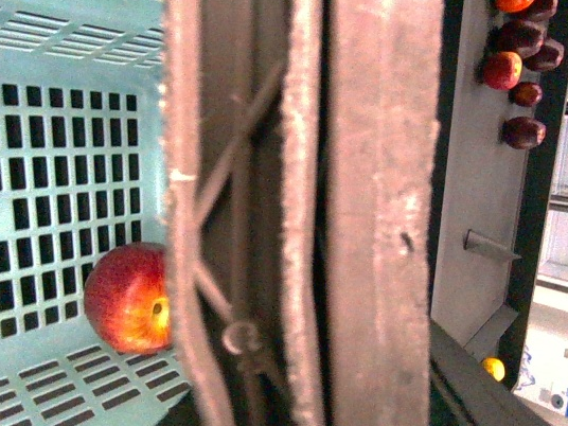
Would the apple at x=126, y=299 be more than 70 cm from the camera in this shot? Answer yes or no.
no

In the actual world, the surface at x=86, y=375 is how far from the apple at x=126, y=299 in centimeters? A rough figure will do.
about 7 cm

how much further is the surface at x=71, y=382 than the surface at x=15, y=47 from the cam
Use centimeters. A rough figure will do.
about 5 cm

